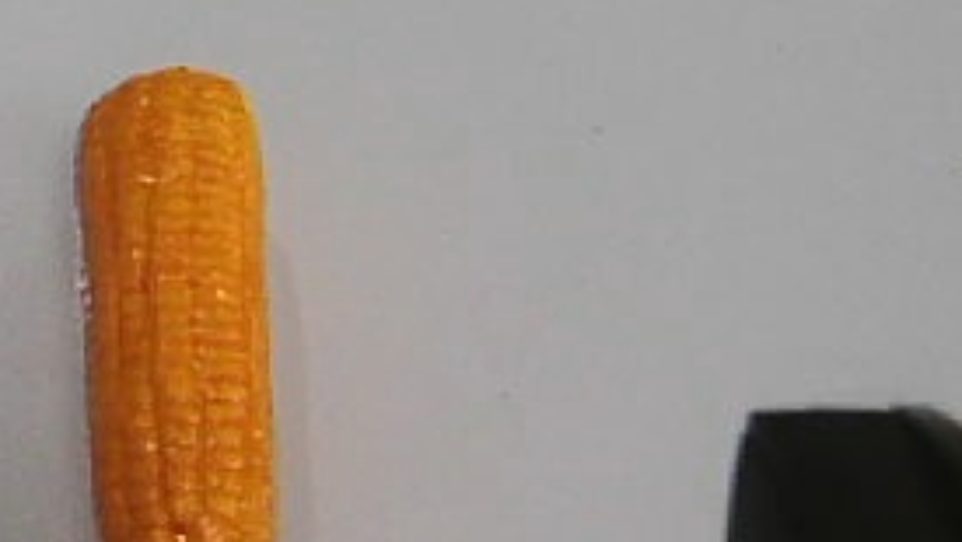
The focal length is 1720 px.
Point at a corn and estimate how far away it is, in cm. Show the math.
Position in the image: (169, 155)
Endpoints: (87, 376), (269, 367)
Span in the image = sqrt((269 - 87)^2 + (376 - 367)^2) = 182 px
Actual span: about 3.9 cm
Depth = focal length * actual span / span in the image = 1720 * 3.9 / 182 = 36.9 cm
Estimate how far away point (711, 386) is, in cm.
41.2
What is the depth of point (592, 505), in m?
0.39
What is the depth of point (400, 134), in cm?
44.8
